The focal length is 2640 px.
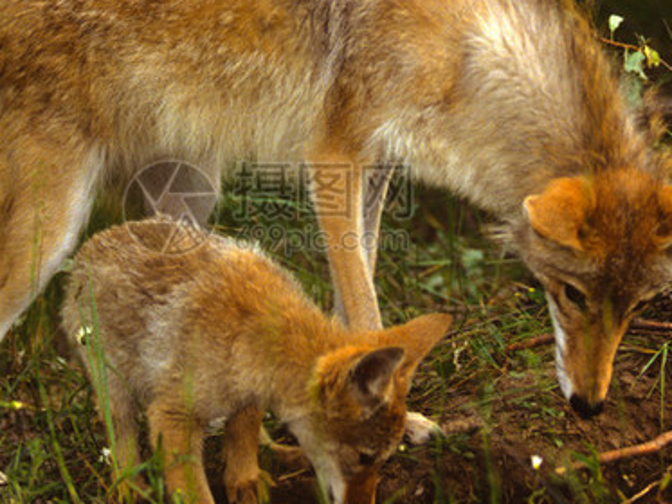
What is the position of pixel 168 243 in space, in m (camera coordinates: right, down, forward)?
(-0.61, -0.03, 9.51)

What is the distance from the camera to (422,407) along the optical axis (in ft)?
32.8

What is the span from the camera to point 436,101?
32.6 feet

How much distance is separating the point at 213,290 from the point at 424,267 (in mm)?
3334

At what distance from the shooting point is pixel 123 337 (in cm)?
926

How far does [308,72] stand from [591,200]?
231 centimetres

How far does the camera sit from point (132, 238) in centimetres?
961

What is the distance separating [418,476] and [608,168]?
126 centimetres

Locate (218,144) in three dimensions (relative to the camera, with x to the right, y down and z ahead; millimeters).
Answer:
(-486, -445, 10938)

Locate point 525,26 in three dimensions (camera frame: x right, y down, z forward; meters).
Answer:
(0.71, -0.84, 9.84)

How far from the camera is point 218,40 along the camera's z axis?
34.5ft

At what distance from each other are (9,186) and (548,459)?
2619 mm

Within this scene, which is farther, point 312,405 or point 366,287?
point 366,287

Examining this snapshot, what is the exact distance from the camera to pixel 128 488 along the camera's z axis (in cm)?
824

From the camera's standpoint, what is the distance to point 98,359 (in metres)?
8.90

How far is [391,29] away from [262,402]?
6.68ft

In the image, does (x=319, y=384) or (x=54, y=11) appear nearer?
(x=319, y=384)

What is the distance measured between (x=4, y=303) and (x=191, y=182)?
169cm

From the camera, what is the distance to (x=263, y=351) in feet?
27.6

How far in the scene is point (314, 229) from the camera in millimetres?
12509

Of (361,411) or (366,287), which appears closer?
(361,411)
